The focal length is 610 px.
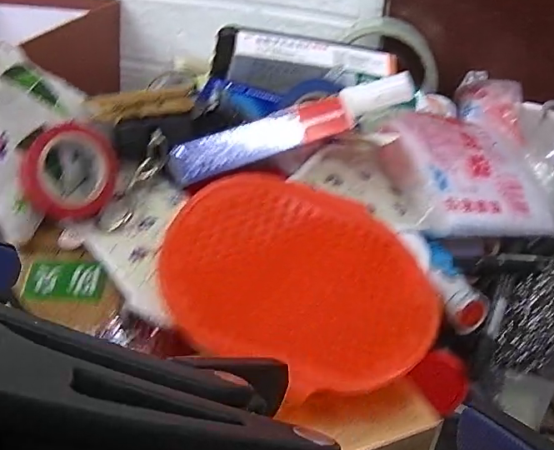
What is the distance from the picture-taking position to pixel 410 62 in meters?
0.491

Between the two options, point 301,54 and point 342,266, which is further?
point 301,54

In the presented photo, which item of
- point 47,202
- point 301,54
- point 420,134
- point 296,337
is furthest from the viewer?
point 301,54

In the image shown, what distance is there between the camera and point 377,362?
23.1cm

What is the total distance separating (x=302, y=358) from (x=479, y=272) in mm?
123

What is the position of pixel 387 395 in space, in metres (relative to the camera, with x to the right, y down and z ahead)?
(0.044, 0.066, 0.235)

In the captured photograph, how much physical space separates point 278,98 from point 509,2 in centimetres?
21.6

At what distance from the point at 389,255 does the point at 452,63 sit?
0.310m

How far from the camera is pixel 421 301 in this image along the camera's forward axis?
250 millimetres

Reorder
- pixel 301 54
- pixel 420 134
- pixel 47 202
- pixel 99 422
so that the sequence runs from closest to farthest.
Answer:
pixel 99 422
pixel 47 202
pixel 420 134
pixel 301 54

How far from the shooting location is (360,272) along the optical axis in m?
0.254

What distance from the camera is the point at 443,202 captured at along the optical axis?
1.023 ft

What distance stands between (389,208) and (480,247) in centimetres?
5.4

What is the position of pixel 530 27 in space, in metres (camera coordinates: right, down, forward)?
(0.210, -0.166, 0.470)

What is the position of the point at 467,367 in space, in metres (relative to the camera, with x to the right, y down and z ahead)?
(0.082, 0.060, 0.255)

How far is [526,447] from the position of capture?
10.3 cm

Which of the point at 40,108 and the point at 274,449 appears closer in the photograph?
the point at 274,449

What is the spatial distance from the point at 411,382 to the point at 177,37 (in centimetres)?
46.5

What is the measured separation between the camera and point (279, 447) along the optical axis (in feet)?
0.275

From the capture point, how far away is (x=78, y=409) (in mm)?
68

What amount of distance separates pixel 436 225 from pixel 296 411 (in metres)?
0.132

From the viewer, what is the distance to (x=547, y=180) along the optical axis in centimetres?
36.7
